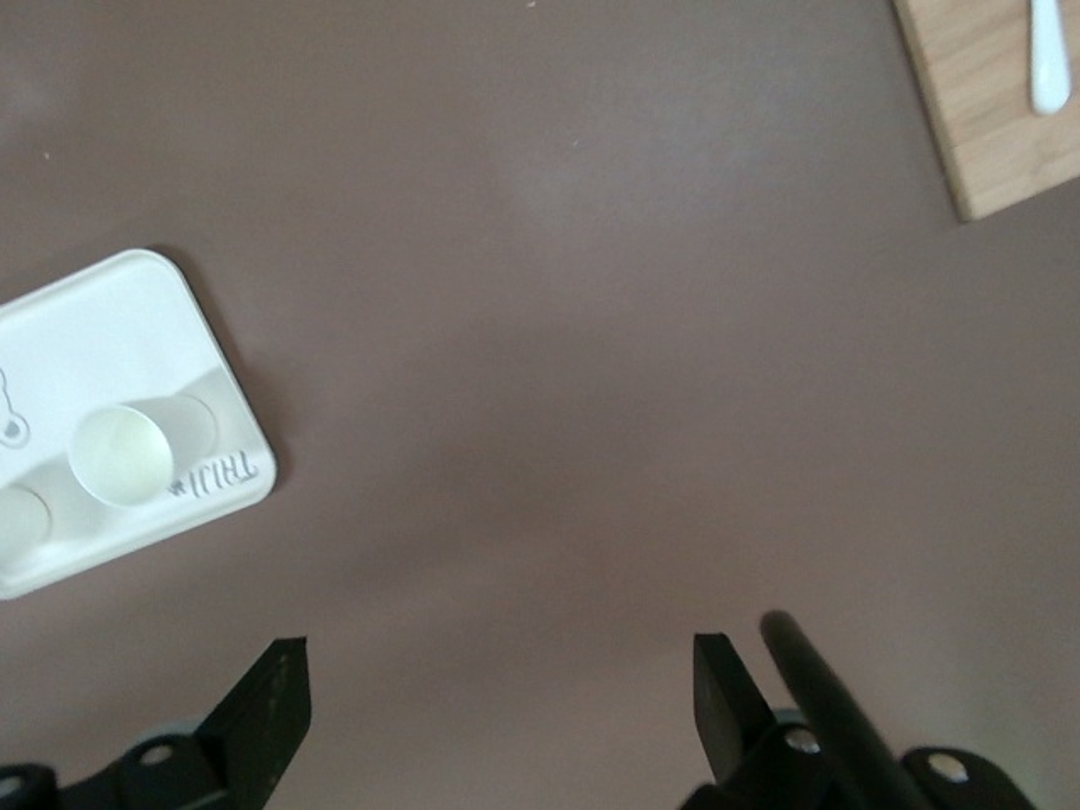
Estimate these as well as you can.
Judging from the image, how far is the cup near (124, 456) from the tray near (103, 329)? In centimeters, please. Approx. 11.3 centimeters.
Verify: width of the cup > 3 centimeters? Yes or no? Yes.
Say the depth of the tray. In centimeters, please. Approx. 51.9 centimeters.
